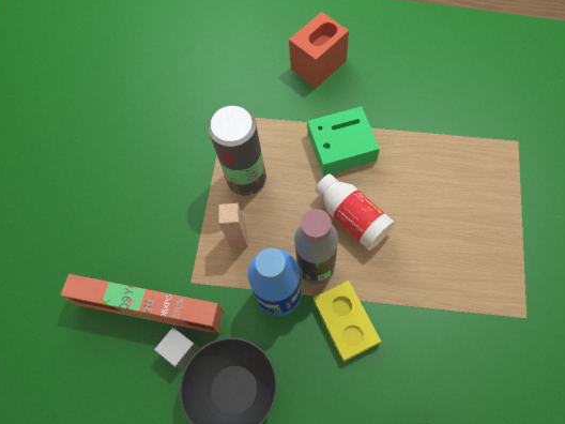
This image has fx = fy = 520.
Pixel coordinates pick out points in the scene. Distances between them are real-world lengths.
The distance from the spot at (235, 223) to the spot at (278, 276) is 9.7 cm.
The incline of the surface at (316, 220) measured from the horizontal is 0°.
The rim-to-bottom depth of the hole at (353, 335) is 0.5 cm.
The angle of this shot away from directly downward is 24°.
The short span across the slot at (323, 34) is 2.5 cm.
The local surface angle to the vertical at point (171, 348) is 90°.
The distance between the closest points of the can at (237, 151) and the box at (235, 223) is 4.6 cm.
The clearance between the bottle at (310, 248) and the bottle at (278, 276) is 0.7 cm.
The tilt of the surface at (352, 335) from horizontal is 0°.
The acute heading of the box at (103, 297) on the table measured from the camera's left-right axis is 13°.
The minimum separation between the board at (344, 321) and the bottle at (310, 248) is 1.4 cm.
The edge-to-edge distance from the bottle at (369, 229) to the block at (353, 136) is 1.4 cm.
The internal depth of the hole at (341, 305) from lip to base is 0.8 cm.
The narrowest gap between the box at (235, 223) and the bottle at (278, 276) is 4.6 cm.
